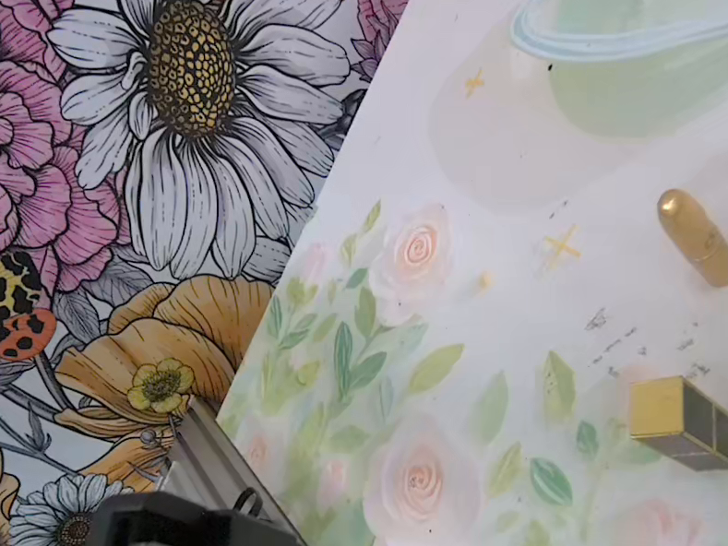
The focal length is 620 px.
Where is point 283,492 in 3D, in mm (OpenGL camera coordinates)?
(-66, -177, -532)

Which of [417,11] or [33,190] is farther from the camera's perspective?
[417,11]

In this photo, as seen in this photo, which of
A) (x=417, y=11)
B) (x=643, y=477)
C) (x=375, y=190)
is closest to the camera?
(x=643, y=477)

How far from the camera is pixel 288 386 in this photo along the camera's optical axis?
1.913 ft

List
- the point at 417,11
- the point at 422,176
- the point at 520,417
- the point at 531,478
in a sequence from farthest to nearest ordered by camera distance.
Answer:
1. the point at 417,11
2. the point at 422,176
3. the point at 520,417
4. the point at 531,478

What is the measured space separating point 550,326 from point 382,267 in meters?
0.19

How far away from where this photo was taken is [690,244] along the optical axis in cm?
27.6

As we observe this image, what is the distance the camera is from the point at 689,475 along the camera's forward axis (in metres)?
0.28

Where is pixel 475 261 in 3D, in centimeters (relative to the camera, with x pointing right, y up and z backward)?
(8.4, 0.6, -45.4)

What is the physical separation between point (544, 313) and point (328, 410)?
0.22m

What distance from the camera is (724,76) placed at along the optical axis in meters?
0.35

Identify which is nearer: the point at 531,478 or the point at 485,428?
the point at 531,478

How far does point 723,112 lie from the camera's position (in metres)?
0.34

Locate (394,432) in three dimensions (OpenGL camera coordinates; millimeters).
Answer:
(24, -112, -454)

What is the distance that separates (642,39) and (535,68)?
0.09 meters

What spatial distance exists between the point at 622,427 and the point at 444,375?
14.7 cm

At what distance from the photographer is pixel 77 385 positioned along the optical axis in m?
0.65

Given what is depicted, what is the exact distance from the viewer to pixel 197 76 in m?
0.64

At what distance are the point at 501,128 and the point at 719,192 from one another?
19.2 cm

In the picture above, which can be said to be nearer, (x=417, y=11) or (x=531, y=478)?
(x=531, y=478)

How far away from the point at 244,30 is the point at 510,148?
0.973ft

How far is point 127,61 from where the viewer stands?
0.61m

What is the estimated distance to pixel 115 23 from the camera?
0.60 meters
